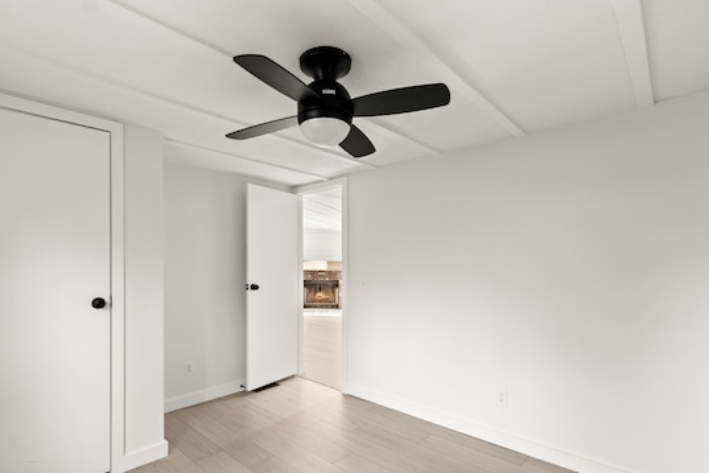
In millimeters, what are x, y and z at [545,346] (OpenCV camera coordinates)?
(1316, 766, 2554)

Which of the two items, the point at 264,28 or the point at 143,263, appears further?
the point at 143,263

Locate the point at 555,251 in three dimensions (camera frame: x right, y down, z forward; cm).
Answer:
(137, 11, 256)

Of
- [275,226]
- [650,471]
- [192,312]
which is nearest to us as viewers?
[650,471]

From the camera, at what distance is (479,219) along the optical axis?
2.92 m

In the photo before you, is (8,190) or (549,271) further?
(549,271)

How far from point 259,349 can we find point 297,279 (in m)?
0.91

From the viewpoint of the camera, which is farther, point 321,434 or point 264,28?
point 321,434

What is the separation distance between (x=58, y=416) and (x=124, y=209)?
4.20ft

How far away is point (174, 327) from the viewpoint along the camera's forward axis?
3222 mm

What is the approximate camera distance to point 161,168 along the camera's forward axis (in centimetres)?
251

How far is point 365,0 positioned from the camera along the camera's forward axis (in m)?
1.27

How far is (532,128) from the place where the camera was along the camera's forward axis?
8.61 ft

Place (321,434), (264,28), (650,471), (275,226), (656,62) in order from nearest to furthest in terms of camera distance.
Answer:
(264,28) → (656,62) → (650,471) → (321,434) → (275,226)

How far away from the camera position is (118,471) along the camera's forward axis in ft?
7.18

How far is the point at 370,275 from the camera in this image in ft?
11.7

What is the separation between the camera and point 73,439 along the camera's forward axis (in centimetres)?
203

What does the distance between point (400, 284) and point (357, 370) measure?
3.36 feet

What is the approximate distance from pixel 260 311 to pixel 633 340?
3.07 meters

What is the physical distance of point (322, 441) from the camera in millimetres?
2671

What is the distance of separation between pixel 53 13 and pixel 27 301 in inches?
59.1

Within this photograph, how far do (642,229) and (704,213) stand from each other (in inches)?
10.7

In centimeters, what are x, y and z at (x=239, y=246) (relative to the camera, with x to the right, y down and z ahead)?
(-123, 11, 381)
